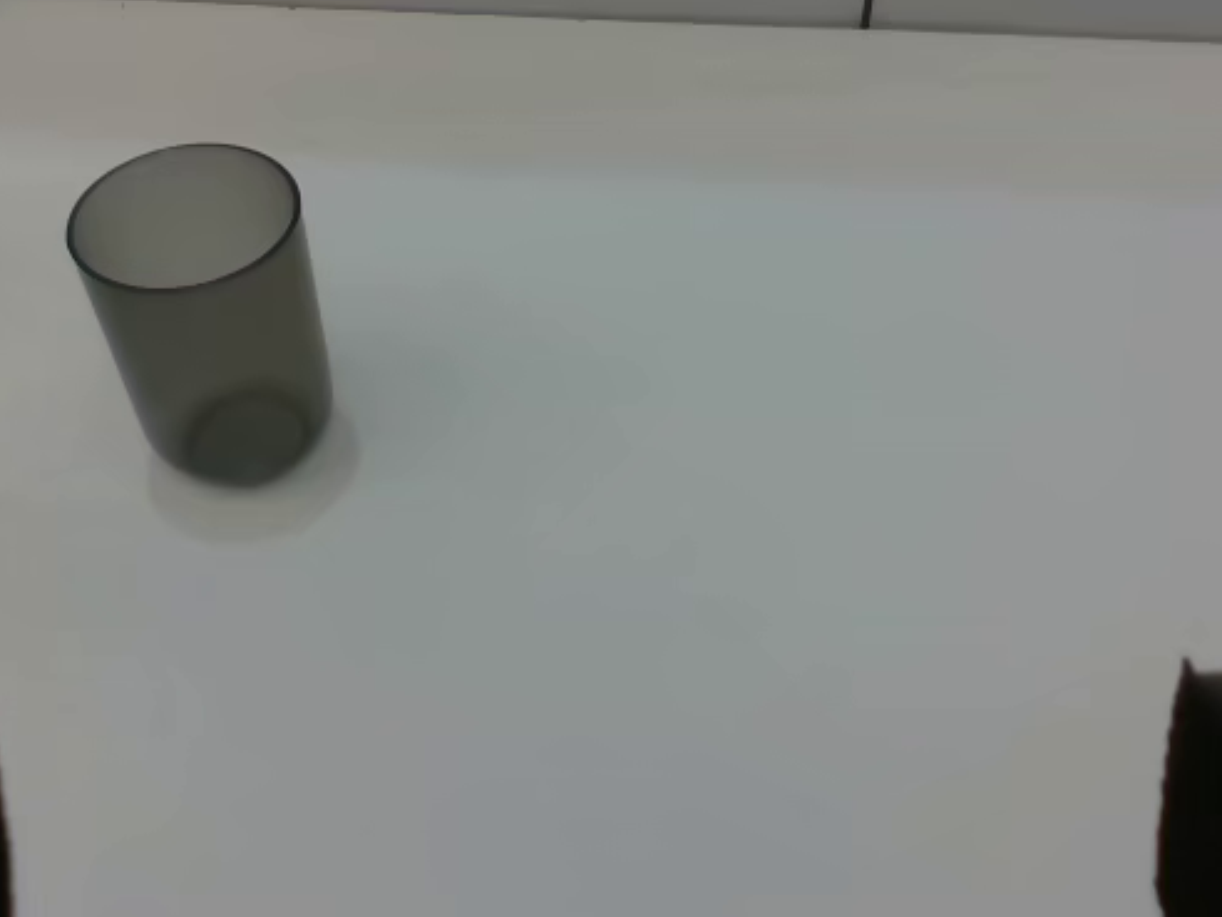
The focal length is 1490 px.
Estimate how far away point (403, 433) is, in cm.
50.2
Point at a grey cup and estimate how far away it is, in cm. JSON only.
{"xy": [204, 309], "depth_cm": 42.3}
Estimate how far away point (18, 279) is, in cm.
57.4
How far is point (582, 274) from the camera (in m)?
0.555
